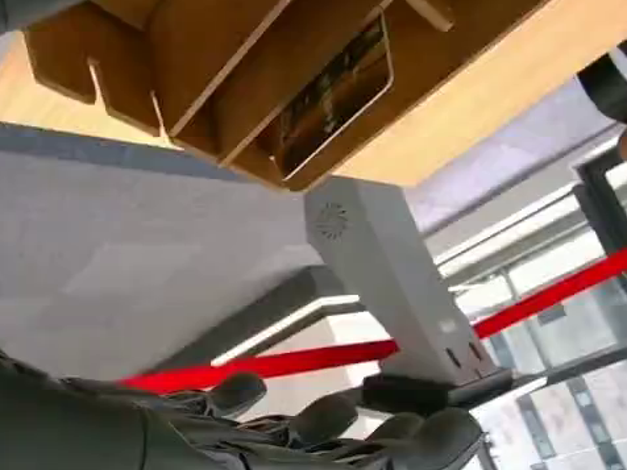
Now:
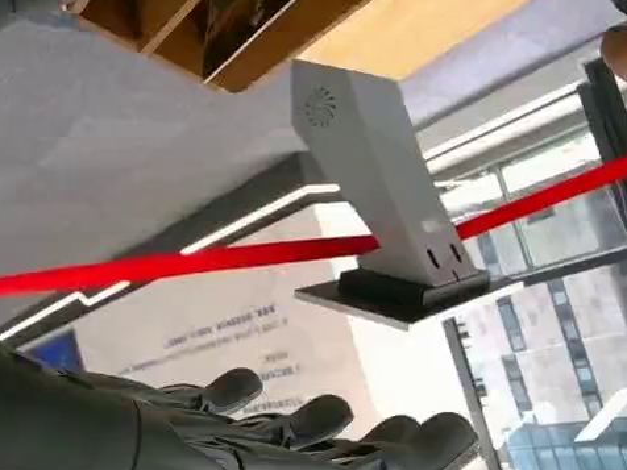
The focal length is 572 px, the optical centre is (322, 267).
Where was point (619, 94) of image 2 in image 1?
[613, 192]
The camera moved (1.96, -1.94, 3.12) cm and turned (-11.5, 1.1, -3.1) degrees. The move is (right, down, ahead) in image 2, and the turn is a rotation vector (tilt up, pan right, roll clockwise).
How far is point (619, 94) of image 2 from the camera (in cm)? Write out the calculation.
Same point in image 1: (613, 192)
Lens distortion: small
With the camera's turn undone = (613, 192) rotated by (11.5, -1.1, 3.1) degrees = (619, 88)
Shift in y = 88 - 94 = -6 px, too small to triangulate
Estimated depth ≈ 325.0 cm
